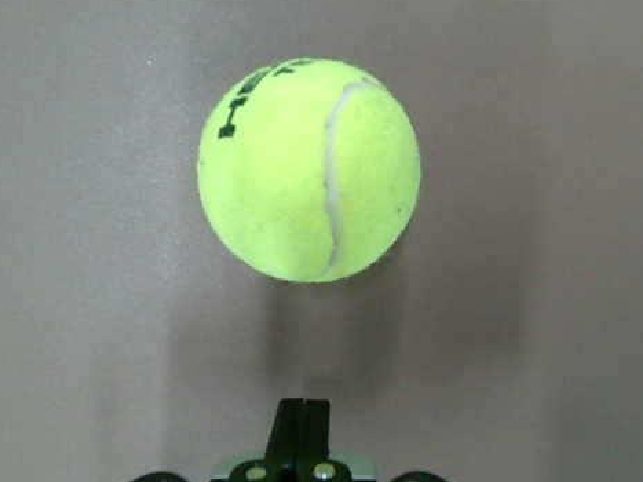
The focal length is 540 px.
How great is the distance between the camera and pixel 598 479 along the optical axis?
8.25 inches

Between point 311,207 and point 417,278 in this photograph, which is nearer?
point 311,207

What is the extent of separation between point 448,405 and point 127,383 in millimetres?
118

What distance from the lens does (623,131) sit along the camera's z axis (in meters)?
0.198

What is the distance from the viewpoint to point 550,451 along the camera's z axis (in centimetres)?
20.7

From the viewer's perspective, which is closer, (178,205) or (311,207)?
(311,207)

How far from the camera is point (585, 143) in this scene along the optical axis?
197 millimetres

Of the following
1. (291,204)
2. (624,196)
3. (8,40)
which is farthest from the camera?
(624,196)

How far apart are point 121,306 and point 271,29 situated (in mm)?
110

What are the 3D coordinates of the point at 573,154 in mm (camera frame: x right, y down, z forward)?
(95, -32, 197)

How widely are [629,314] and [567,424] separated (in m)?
0.049

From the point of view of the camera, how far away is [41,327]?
18.8cm

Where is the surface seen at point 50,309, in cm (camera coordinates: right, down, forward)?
(-9.4, 2.4, 18.8)

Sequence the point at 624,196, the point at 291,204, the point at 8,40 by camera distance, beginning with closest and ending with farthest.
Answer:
the point at 291,204, the point at 8,40, the point at 624,196

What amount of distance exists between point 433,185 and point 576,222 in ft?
0.190

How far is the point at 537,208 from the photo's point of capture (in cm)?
19.8

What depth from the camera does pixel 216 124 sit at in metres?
0.144

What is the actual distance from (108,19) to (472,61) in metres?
0.129

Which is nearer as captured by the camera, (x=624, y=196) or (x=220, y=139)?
(x=220, y=139)

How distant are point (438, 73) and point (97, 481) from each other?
19.2 cm

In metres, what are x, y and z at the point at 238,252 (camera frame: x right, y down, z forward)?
(-0.023, 0.003, 0.152)

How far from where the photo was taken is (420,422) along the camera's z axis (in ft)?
0.661

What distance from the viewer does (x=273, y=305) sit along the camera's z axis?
0.636 feet
